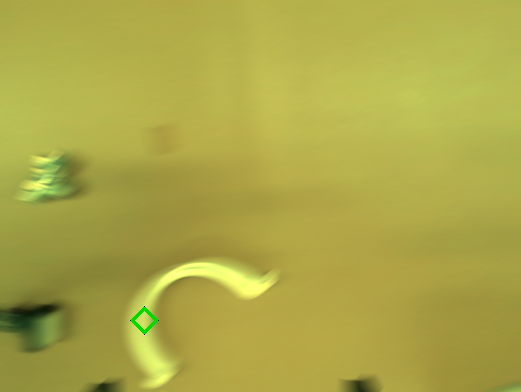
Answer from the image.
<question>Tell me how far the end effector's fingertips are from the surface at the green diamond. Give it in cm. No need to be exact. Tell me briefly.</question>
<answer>33 centimetres in a straight line.</answer>
